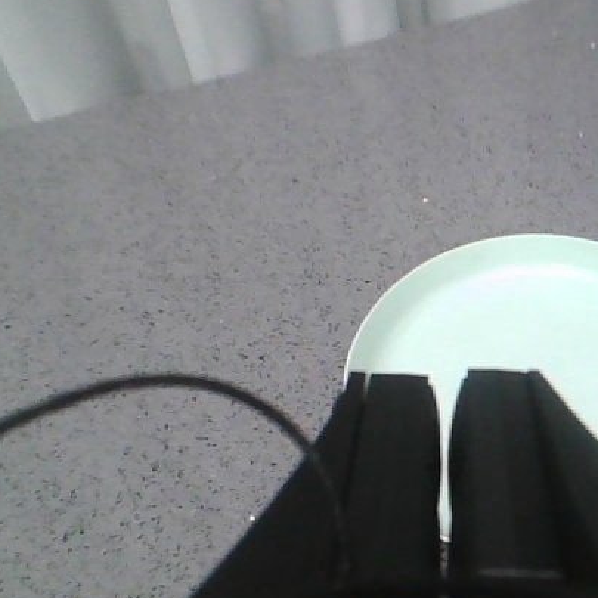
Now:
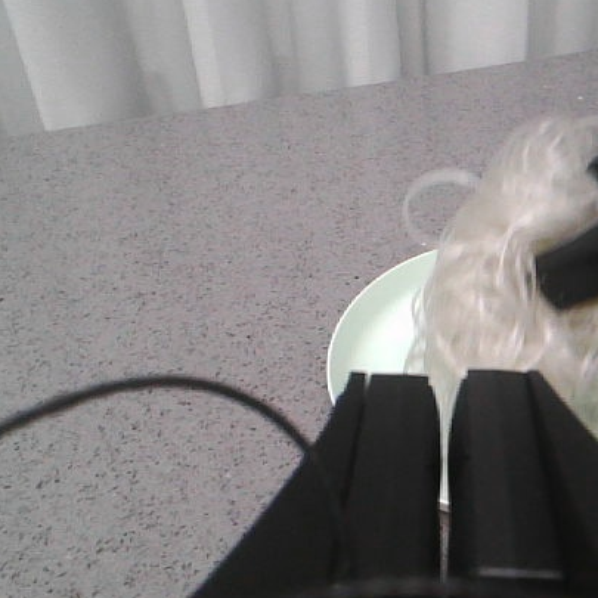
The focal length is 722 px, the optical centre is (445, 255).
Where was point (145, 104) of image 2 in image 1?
[133, 81]
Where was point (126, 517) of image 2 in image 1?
[155, 571]
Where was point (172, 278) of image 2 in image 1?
[178, 292]
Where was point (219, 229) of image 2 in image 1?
[221, 231]
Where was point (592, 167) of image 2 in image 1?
moved
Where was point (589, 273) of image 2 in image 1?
moved
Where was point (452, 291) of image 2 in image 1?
moved
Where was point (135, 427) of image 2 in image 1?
[155, 468]
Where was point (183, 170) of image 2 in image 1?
[179, 161]
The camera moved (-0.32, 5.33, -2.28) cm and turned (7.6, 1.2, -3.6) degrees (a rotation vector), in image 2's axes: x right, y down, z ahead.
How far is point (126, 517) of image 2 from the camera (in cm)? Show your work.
Match in image 1: (155, 571)
Lens distortion: small
With the camera's turn undone = (155, 571) rotated by (-7.6, -1.2, 3.6) degrees = (92, 675)
Shift in y = 675 - 517 = 158 px
Pixels from centre = 675 - 255 = 420 px
Depth = (focal length · move down - pixels from centre · move ahead) / shift = (722 · 5.33 - 420 · (-2.28)) / 158 = (3848.26 - (-957.6)) / 158 = 4805.86 / 158 = 30.4 cm
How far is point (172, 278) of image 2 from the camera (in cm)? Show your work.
Match in image 1: (178, 292)
Lens distortion: small
With the camera's turn undone = (178, 292) rotated by (-7.6, -1.2, 3.6) degrees = (152, 372)
Shift in y = 372 - 278 = 94 px
Pixels from centre = 372 - 255 = 117 px
Depth = (focal length · move down - pixels from centre · move ahead) / shift = (722 · 5.33 - 117 · (-2.28)) / 94 = (3848.26 - (-266.76)) / 94 = 4115.02 / 94 = 43.8 cm
